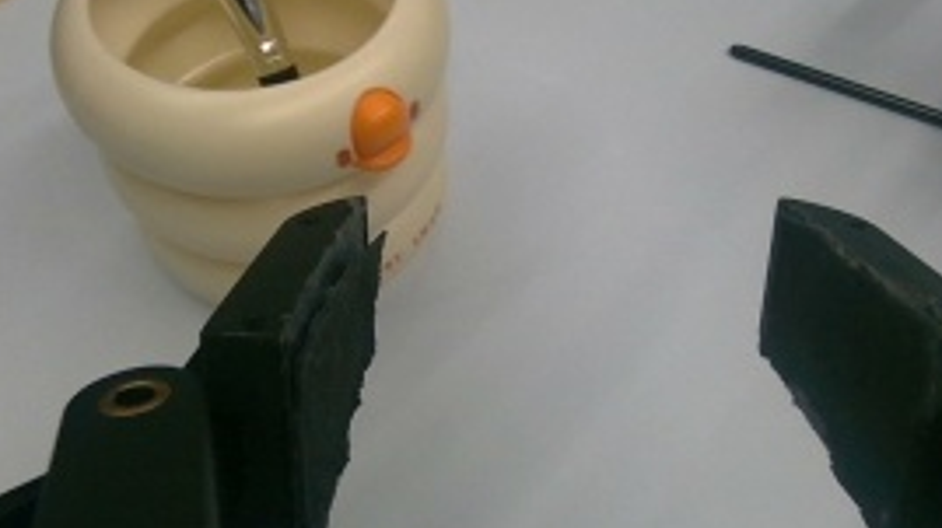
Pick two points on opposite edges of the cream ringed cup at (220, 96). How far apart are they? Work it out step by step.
Real size ≈ 9.1 cm
Endpoints: (83, 126), (446, 49)
Size in pixels = √((446 − 83)² + (126 − 49)²) = 371 px
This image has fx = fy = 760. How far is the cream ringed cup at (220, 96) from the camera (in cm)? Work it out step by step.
Distance from the camera = focal length × real size ÷ size in pixels = 760 × 9.1 ÷ 371 = 18.6 cm
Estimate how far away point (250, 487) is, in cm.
7.1
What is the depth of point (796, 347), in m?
0.092
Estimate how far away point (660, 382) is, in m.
0.249
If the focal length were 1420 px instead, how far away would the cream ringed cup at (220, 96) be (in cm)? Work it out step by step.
Distance from the camera = focal length × real size ÷ size in pixels = 1420 × 9.1 ÷ 371 = 34.8 cm
